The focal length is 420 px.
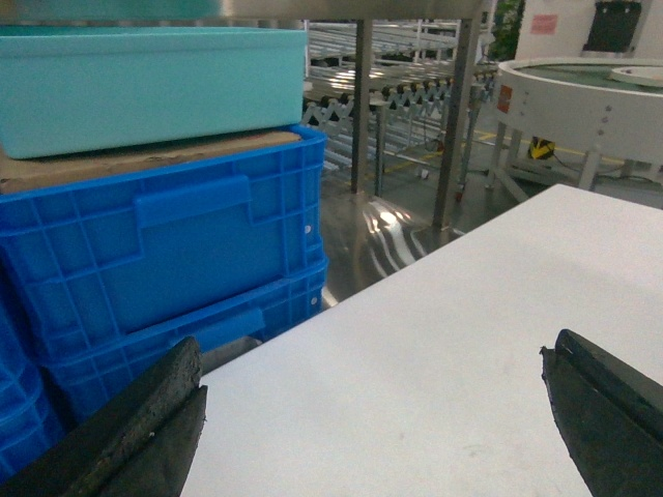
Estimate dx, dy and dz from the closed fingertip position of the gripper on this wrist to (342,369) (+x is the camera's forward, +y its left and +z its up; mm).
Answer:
(338, 8, -93)

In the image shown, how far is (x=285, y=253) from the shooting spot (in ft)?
1.59

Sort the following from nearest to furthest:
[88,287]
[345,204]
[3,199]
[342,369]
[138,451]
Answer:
[138,451] → [3,199] → [88,287] → [342,369] → [345,204]

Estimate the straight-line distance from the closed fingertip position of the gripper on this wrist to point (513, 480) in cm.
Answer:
30.3

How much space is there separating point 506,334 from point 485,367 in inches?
2.65

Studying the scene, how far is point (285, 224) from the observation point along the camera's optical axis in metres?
0.47

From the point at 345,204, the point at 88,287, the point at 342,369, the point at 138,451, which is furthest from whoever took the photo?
the point at 345,204

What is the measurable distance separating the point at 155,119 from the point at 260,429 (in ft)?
1.03

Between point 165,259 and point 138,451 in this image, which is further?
point 165,259

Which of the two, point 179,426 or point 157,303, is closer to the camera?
point 179,426

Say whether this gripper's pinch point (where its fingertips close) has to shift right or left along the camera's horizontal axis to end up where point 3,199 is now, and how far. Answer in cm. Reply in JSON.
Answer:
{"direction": "left", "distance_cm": 25.7}

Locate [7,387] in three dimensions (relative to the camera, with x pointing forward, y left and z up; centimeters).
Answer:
(32.5, 26.1, -10.1)

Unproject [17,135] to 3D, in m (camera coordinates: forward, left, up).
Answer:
(0.367, 0.287, 0.110)

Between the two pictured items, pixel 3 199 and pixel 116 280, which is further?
pixel 116 280

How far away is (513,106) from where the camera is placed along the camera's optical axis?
75.39 inches

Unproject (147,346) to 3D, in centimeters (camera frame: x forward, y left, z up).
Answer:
(42.2, 19.7, -8.9)

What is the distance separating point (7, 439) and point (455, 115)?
113.3cm

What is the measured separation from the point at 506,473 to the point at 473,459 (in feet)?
0.09

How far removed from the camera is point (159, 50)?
384mm

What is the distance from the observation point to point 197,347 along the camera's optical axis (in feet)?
0.32

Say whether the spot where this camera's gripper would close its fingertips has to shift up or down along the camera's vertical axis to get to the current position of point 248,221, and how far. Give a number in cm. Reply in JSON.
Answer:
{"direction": "up", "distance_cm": 6.2}

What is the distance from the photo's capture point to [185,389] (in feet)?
0.29

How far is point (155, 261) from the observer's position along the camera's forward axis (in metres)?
0.40

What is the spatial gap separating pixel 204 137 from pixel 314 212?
0.15 meters

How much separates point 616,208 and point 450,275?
0.45 metres

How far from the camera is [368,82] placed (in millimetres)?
1370

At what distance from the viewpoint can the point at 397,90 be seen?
1944mm
